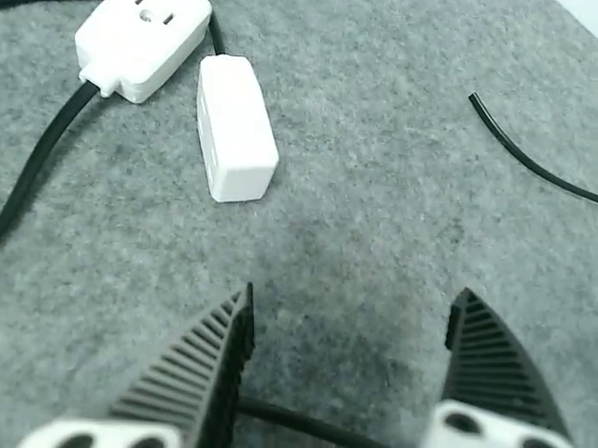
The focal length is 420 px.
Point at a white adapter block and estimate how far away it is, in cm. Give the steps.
Position in the image: (235, 131)
Edge pixels: (220, 54), (249, 200)
Apparent span = sqrt((249 - 220)^2 + (200 - 54)^2) = 149 px
Real span: about 5.5 cm
Distance = focal length * real span / apparent span = 420 * 5.5 / 149 = 15.5 cm
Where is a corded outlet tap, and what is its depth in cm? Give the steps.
Position in the image: (140, 37)
Edge pixels: (76, 51), (192, 51)
Apparent span = 192 - 76 = 116 px
Real span: about 4.3 cm
Distance = focal length * real span / apparent span = 420 * 4.3 / 116 = 15.6 cm
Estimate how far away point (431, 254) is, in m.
0.203
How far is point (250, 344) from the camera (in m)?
0.113
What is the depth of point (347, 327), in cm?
17.3
